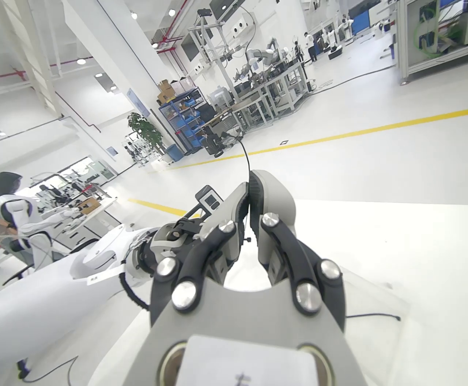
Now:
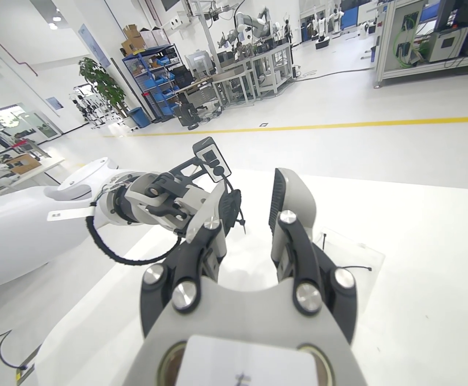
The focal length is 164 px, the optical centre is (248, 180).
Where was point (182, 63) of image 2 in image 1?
[205, 101]
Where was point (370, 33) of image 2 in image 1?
[386, 30]
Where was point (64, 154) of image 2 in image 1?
[119, 191]
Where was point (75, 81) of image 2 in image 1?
[126, 131]
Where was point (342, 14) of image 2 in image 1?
[351, 21]
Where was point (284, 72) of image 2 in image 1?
[298, 89]
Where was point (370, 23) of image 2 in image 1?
[385, 21]
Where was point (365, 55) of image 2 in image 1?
[384, 53]
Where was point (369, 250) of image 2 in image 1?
[396, 293]
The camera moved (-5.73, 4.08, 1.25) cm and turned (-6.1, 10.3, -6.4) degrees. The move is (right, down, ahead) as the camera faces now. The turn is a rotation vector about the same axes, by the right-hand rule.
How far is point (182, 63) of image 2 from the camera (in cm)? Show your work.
In image 1: (205, 101)
Lens distortion: small
Without the rotation = (205, 101) rotated by (6.1, -10.3, 6.4) degrees = (179, 65)
Disparity in x = 179 − 182 = -3 px, too small to triangulate
Depth by eye ≈ 425.0 cm
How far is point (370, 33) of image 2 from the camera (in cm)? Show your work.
In image 1: (386, 30)
Lens distortion: small
Without the rotation = (386, 30) rotated by (6.1, -10.3, 6.4) degrees = (367, 34)
Disparity in x = 367 − 370 = -3 px, too small to triangulate
Depth by eye ≈ 435.9 cm
